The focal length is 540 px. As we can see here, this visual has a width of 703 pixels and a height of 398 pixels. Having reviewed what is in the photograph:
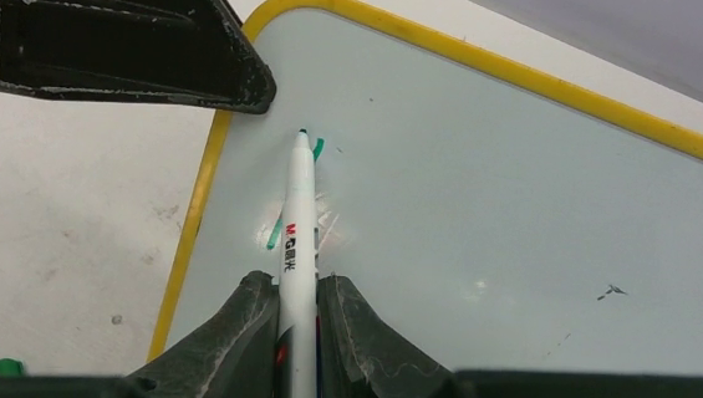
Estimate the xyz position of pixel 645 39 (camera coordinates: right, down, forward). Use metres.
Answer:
(0.294, -0.160, 0.570)

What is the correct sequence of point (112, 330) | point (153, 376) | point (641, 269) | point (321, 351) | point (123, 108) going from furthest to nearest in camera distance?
1. point (123, 108)
2. point (112, 330)
3. point (641, 269)
4. point (321, 351)
5. point (153, 376)

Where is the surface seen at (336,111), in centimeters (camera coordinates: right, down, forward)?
(-0.5, -2.8, 17.7)

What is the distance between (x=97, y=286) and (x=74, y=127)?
0.143m

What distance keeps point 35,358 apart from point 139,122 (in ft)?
0.650

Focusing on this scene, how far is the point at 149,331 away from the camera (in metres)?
0.338

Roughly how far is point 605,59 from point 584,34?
0.112 feet

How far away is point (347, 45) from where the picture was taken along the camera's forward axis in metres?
0.170

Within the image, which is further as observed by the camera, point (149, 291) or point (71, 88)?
point (149, 291)

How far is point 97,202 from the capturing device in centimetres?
38.3

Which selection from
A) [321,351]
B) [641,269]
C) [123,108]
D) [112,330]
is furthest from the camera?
[123,108]

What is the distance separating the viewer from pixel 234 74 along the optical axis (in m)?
0.165

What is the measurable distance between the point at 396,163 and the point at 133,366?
0.792ft

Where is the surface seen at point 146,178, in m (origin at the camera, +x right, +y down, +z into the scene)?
(-0.157, -0.016, 0.401)

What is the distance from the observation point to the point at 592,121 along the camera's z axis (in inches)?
6.28

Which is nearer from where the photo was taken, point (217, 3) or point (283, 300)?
point (283, 300)

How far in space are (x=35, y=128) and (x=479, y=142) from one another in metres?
0.378

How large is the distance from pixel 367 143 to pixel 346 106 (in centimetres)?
1.4

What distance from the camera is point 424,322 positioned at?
0.614 ft

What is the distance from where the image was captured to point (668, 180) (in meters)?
0.159

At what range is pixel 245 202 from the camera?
0.631 feet

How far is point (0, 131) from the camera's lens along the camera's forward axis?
0.403 meters
